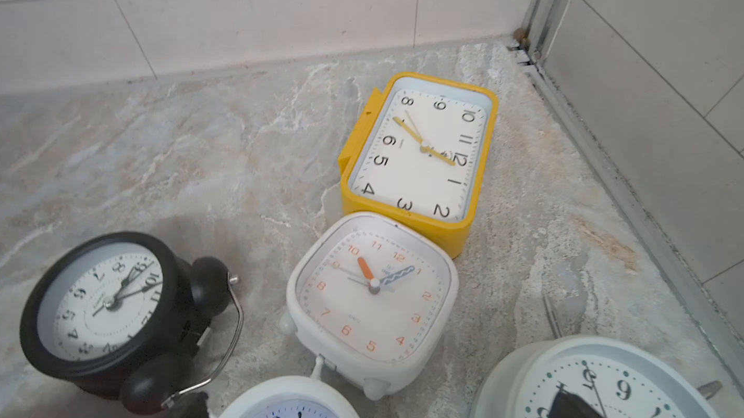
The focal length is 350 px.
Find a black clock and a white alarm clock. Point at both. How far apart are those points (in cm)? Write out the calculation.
Black clock: pixel (121, 306), depth: about 19.9 cm
White alarm clock: pixel (371, 289), depth: about 21.3 cm
Difference across the image: about 14.2 cm
Depth difference = 21.3 - 19.9 = 1.4 cm
Total distance = sqrt(difference across the image^2 + depth difference^2) = sqrt(14.2^2 + 1.4^2) = 14.3 cm
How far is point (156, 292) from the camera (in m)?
0.204
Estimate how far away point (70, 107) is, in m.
0.376
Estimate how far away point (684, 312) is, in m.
0.247
